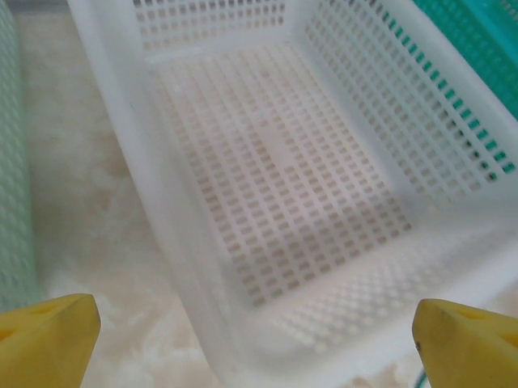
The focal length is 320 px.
**Question:** Side offset from my fingertips to the white basket @ (316, 145)?
**Answer:** 0.060 meters to the right

**Question:** Give the distance from the end effector fingertips to the teal basket @ (481, 27).
**Answer:** ~0.334 meters

**Question:** How far does the TCP still need to travel forward to reach the level of the white basket @ (316, 145)?
**Answer:** ~0.240 meters

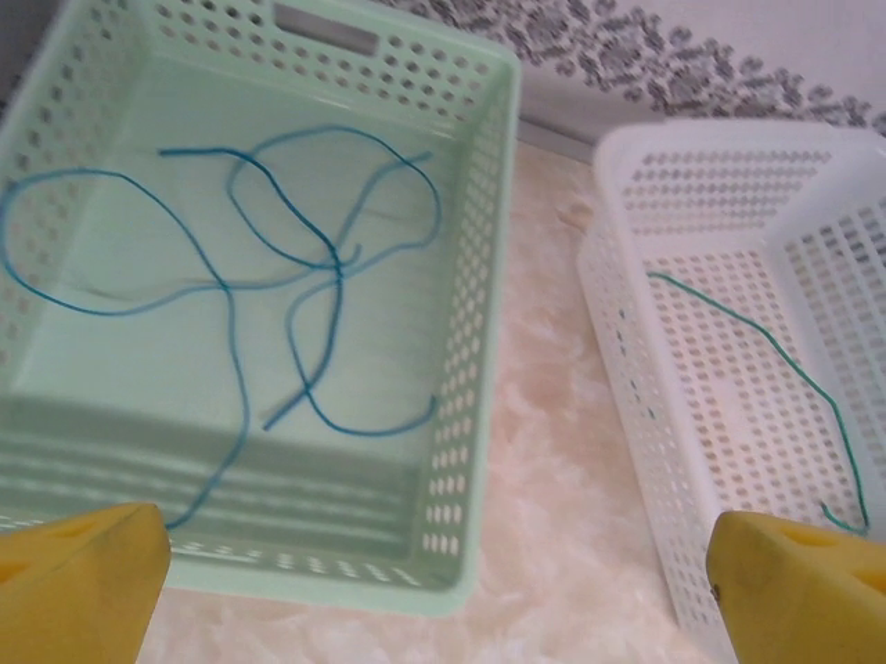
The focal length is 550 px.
**Question:** Side offset from my fingertips to the basket @ (121, 408)?
**Answer:** 0.177 meters to the left

**Question:** How far does the TCP still need to travel forward to reach the level of the basket @ (121, 408)?
**Answer:** ~0.183 meters

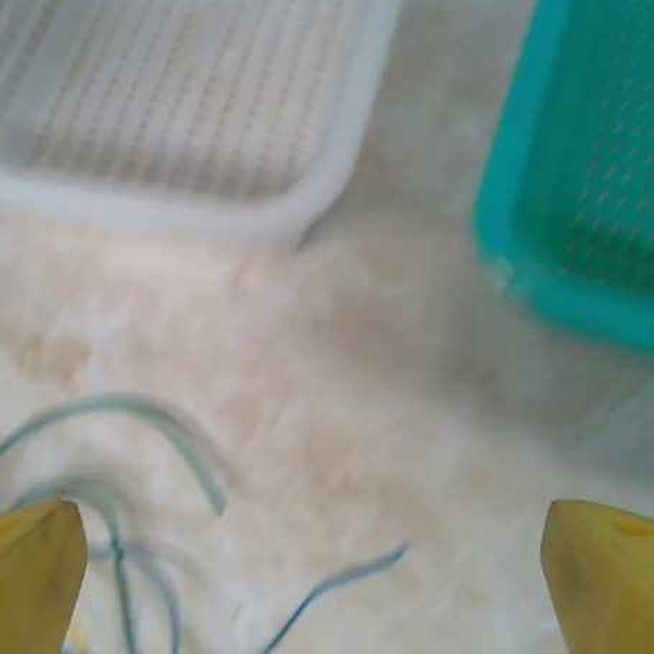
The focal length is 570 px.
**Question:** Side offset from my fingertips to the teal basket @ (621, 214)?
**Answer:** 0.156 meters to the right

**Question:** How far does the TCP still need to travel forward to reach the level of the teal basket @ (621, 214)?
**Answer:** ~0.205 meters

